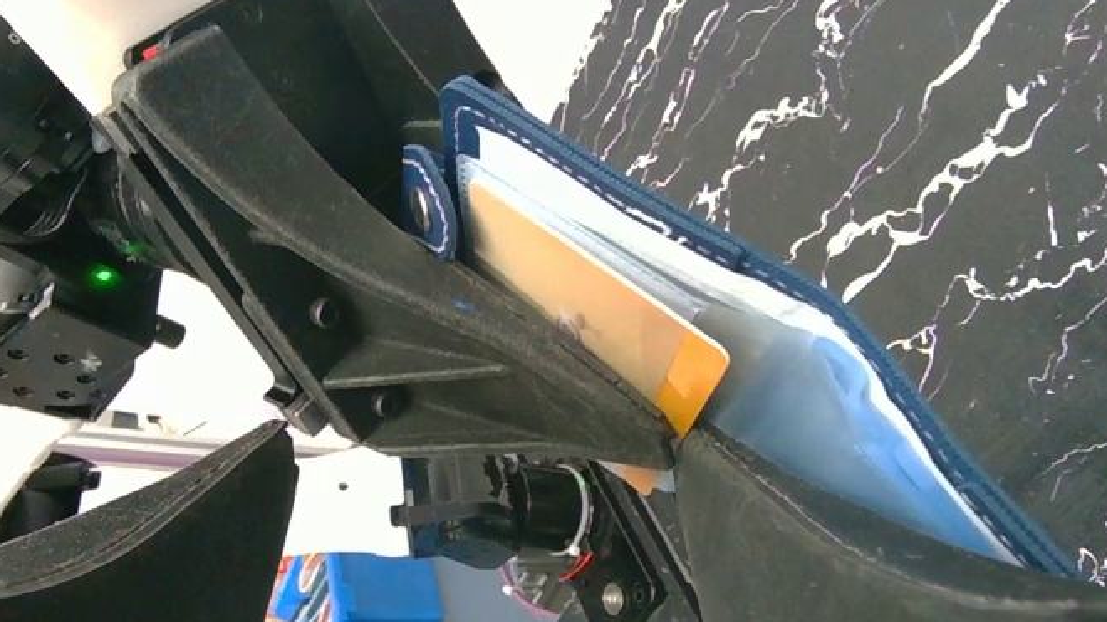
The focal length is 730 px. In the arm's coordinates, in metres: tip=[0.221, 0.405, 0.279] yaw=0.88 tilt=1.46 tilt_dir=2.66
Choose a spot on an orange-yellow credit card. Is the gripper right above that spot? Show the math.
Orange-yellow credit card: at (666, 357)
Going straight down, the gripper lands at: (535, 439)
Error right in the image ≈ 0.039 m
Error up in the image ≈ 0.004 m
Image right, in the arm's axes = (cos(yaw), sin(yaw)) = (cos(0.88), sin(0.88)) = (0.637, 0.771)
Image up, in the arm's axes = (-sin(yaw), cos(yaw)) = (-0.771, 0.637)
Move = error right × image right + error up × image up = 0.039 × (0.637, 0.771) + 0.004 × (-0.771, 0.637) = (0.022, 0.033) m
Target = tip + move = (0.221, 0.405) + (0.022, 0.033) = (0.243, 0.438) m
Distance to move = √(0.022² + 0.033²) = 0.040 m
Lined up (within 0.02 m)? 0.040 ≥ 0.02, so no
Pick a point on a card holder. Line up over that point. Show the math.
Card holder: at (819, 403)
Going straight down, the gripper lands at: (535, 439)
Error right in the image ≈ 0.061 m
Error up in the image ≈ -0.011 m, ignoring height (the point only appears above the landing spot because of the viewpoint)
Image right, in the arm's axes = (cos(yaw), sin(yaw)) = (cos(0.88), sin(0.88)) = (0.637, 0.771)
Image up, in the arm's axes = (-sin(yaw), cos(yaw)) = (-0.771, 0.637)
Move = error right × image right + error up × image up = 0.061 × (0.637, 0.771) + (-0.011) × (-0.771, 0.637) = (0.047, 0.040) m
Target = tip + move = (0.221, 0.405) + (0.047, 0.040) = (0.268, 0.445) m
Distance to move = √(0.047² + 0.040²) = 0.062 m
Lined up before moving (within 0.02 m)? 0.062 ≥ 0.02, so no
